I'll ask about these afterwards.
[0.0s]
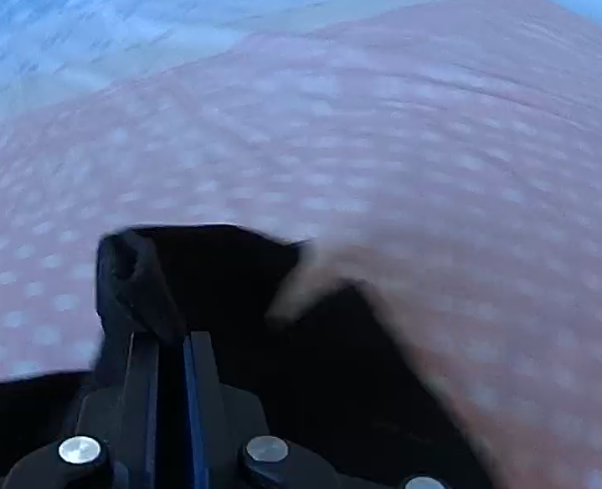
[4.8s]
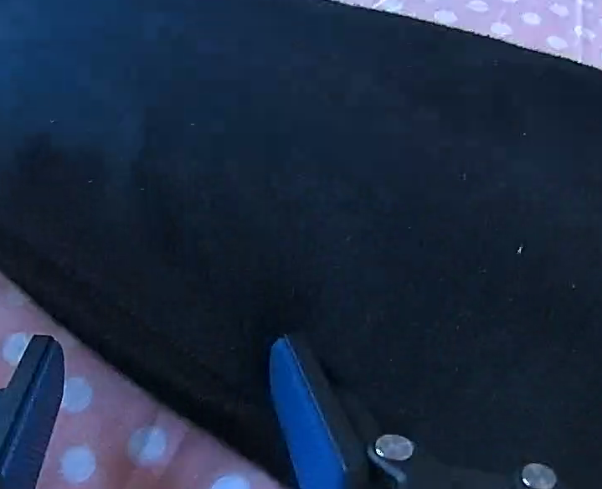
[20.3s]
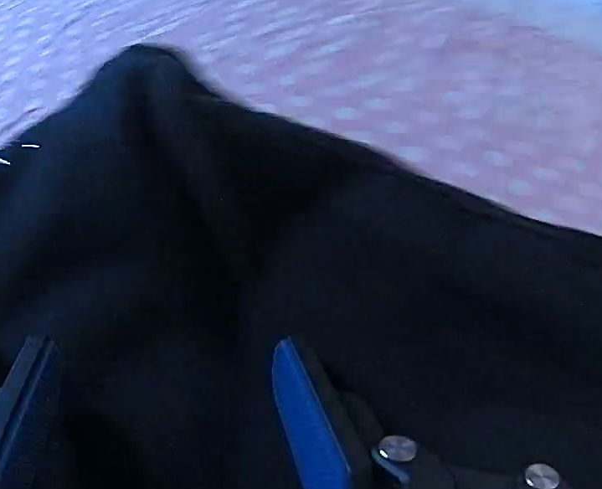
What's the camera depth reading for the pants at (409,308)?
about 12.4 centimeters
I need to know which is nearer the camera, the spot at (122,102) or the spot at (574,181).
the spot at (122,102)
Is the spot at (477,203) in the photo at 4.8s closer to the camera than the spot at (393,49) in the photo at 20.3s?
yes
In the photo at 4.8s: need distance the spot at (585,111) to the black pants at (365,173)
about 8.8 centimeters
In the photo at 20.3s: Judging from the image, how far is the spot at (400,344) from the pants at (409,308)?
about 0.9 centimeters
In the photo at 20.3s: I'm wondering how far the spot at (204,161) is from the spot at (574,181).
about 18.1 centimeters
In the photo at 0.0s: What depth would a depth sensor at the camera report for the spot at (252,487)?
about 7.5 centimeters
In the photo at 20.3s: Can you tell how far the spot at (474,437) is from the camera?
about 11.0 centimeters
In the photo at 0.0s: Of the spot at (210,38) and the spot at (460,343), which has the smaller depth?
the spot at (460,343)
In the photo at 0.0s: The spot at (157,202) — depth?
about 27.2 centimeters
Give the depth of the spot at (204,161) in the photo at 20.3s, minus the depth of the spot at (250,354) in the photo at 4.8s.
2.1 centimeters
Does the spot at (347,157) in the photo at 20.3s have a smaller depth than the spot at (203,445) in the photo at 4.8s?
no
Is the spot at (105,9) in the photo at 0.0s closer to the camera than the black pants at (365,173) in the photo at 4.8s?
no
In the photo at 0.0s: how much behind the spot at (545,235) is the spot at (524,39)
about 18.6 centimeters
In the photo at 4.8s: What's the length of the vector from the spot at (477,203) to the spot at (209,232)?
about 7.5 centimeters
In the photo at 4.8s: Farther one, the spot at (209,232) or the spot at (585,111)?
the spot at (585,111)
